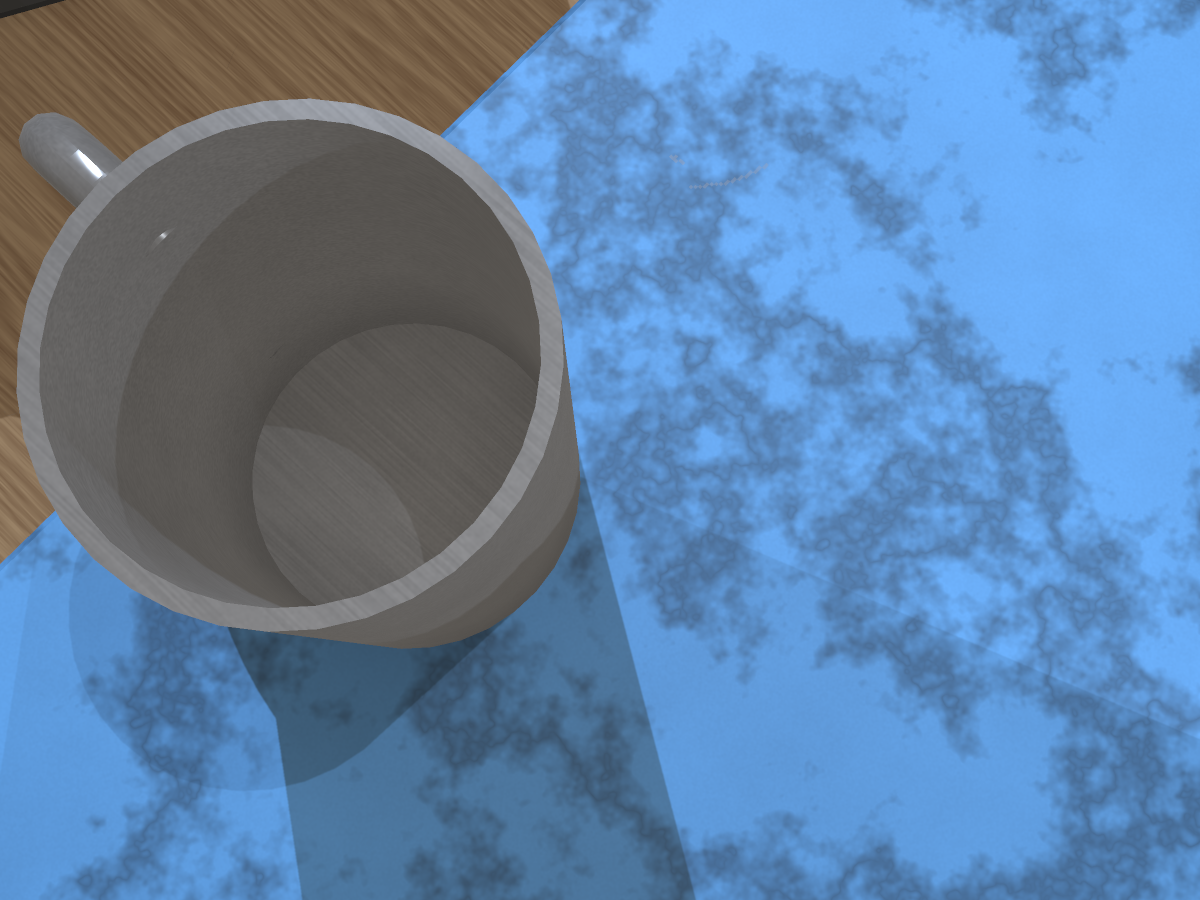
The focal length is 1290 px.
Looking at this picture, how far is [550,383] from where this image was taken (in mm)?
171

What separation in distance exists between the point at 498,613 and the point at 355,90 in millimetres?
1136

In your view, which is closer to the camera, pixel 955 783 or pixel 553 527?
pixel 553 527

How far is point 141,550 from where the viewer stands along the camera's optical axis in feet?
0.587

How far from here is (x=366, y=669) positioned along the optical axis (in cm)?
27.2

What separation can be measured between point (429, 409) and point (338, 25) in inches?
44.78

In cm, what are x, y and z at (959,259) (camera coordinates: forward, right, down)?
(28.7, 8.0, -4.2)

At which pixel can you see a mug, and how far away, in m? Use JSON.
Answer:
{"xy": [300, 375], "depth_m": 0.279}

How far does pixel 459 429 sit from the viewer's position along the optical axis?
27.7cm

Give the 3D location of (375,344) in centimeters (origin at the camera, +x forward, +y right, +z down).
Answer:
(28.0, -4.9, -2.3)

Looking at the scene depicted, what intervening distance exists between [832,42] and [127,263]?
17.5cm

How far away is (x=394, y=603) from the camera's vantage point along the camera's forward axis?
0.166 meters

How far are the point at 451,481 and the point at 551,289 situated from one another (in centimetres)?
10.8

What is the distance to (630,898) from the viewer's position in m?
0.264

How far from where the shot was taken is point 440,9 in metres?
1.312

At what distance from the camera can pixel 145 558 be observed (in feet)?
0.574

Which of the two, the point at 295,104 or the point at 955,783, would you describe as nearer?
the point at 295,104

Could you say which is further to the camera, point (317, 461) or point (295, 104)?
point (317, 461)
